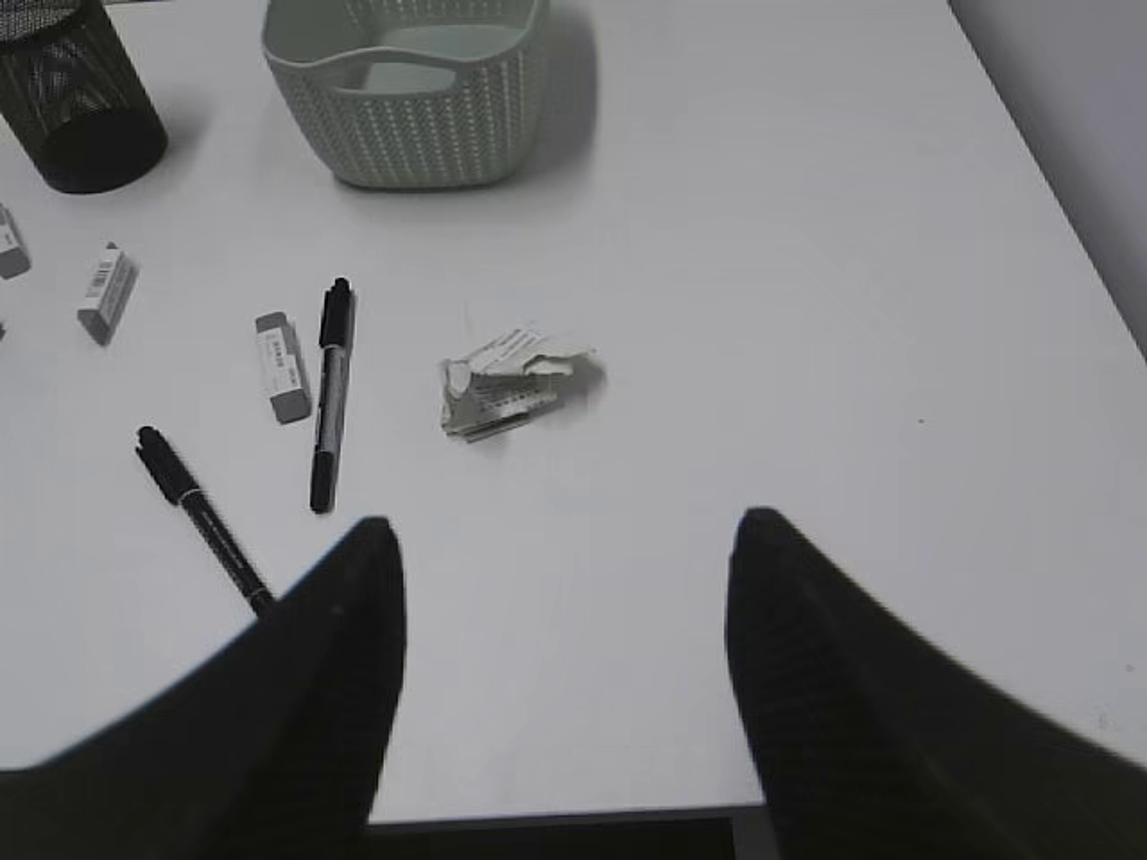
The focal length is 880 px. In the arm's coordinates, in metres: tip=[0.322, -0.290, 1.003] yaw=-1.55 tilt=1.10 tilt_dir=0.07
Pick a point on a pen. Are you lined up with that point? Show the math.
Pen: pixel (341, 300)
Going straight down, the gripper lands: below the image
Gap right in the image ~ -0.130 m
Gap up in the image ~ 0.269 m
Image right, in the arm's axes = (cos(yaw), sin(yaw)) = (cos(-1.55), sin(-1.55)) = (0.021, -1.000)
Image up, in the arm's axes = (-sin(yaw), cos(yaw)) = (1.000, 0.021)
Move = gap right * image right + gap up * image up = -0.130 * (0.021, -1.000) + 0.269 * (1.000, 0.021) = (0.266, 0.136) m
Target = tip + move = (0.322, -0.290) + (0.266, 0.136) = (0.588, -0.154) m
Length of the move = sqrt(0.266**2 + 0.136**2) = 0.299 m
Lined up (within 0.02 m)? 0.299 >= 0.02, so no
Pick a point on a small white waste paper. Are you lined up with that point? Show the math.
Small white waste paper: pixel (504, 384)
Going straight down, the gripper lands: below the image
Gap right in the image ~ -0.043 m
Gap up in the image ~ 0.203 m
Image right, in the arm's axes = (cos(yaw), sin(yaw)) = (cos(-1.55), sin(-1.55)) = (0.021, -1.000)
Image up, in the arm's axes = (-sin(yaw), cos(yaw)) = (1.000, 0.021)
Move = gap right * image right + gap up * image up = -0.043 * (0.021, -1.000) + 0.203 * (1.000, 0.021) = (0.202, 0.047) m
Target = tip + move = (0.322, -0.290) + (0.202, 0.047) = (0.524, -0.243) m
Length of the move = sqrt(0.202**2 + 0.047**2) = 0.207 m
Lined up (within 0.02 m)? 0.207 >= 0.02, so no
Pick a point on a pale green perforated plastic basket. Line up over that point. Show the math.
Pale green perforated plastic basket: pixel (413, 94)
Going straight down, the gripper lands: below the image
Gap right in the image ~ -0.085 m
Gap up in the image ~ 0.345 m
Image right, in the arm's axes = (cos(yaw), sin(yaw)) = (cos(-1.55), sin(-1.55)) = (0.021, -1.000)
Image up, in the arm's axes = (-sin(yaw), cos(yaw)) = (1.000, 0.021)
Move = gap right * image right + gap up * image up = -0.085 * (0.021, -1.000) + 0.345 * (1.000, 0.021) = (0.343, 0.092) m
Target = tip + move = (0.322, -0.290) + (0.343, 0.092) = (0.665, -0.198) m
Length of the move = sqrt(0.343**2 + 0.092**2) = 0.355 m
Lined up before moving (within 0.02 m)? 0.355 >= 0.02, so no
